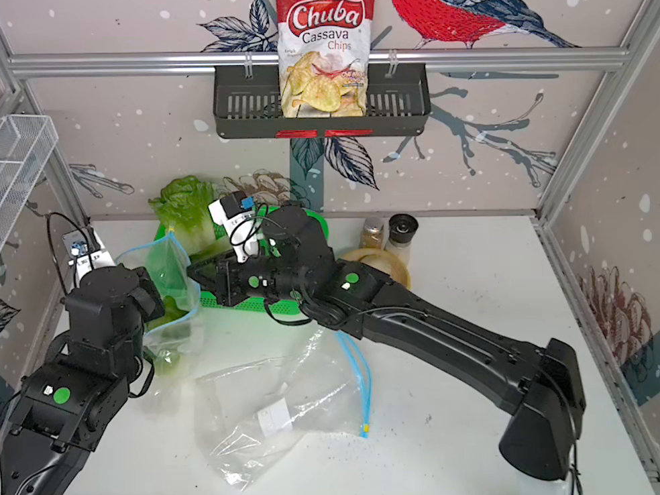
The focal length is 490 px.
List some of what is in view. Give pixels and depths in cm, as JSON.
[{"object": "black cap pepper grinder", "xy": [404, 226], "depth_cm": 105.4}]
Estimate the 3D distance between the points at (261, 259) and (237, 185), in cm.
60.6
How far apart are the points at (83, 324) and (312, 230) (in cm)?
26.0
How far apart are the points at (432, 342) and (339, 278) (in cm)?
13.4
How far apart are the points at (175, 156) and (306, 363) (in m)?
0.583
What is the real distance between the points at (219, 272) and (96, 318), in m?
0.192
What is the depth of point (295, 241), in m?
0.547
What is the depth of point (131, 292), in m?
0.485
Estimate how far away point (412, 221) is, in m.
1.063
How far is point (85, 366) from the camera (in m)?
0.499
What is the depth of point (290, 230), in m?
0.562
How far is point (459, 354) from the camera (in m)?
0.502
